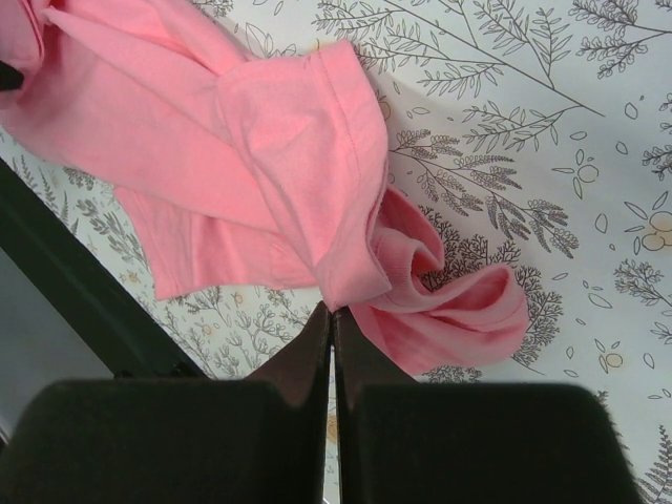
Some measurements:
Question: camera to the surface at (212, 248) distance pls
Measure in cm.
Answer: Somewhere near 31.5 cm.

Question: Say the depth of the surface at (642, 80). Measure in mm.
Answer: Looks like 169 mm.

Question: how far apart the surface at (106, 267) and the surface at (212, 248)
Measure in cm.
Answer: Approximately 15.7 cm.

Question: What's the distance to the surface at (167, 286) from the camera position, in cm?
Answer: 35.8 cm.

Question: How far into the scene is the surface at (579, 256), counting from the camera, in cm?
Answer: Roughly 19.9 cm from the viewpoint.

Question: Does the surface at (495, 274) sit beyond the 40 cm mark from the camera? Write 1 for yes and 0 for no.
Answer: 0

